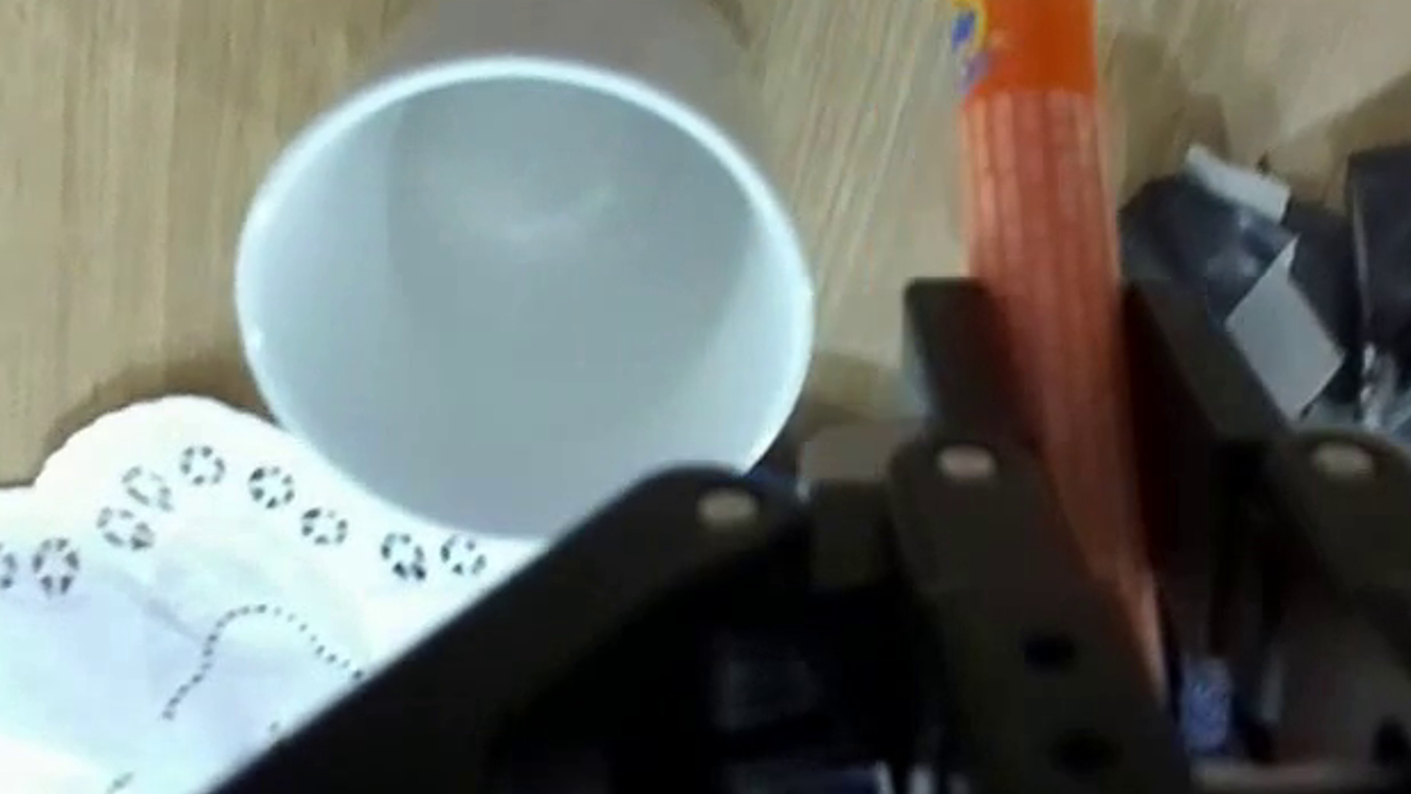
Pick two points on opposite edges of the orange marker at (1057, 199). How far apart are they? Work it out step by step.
Real size ≈ 1.4 cm
Edges: (966, 208), (1109, 194)
Size in pixels = √((1109 − 966)² + (208 − 194)²) = 144 px
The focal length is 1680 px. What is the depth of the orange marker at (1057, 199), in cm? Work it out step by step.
Depth = focal length × real size / size in pixels = 1680 × 1.4 / 144 = 16.3 cm
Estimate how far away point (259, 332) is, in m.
0.272
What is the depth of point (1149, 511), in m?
0.153
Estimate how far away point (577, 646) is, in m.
0.104
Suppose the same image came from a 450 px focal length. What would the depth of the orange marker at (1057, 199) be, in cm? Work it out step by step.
Depth = focal length × real size / size in pixels = 450 × 1.4 / 144 = 4.4 cm
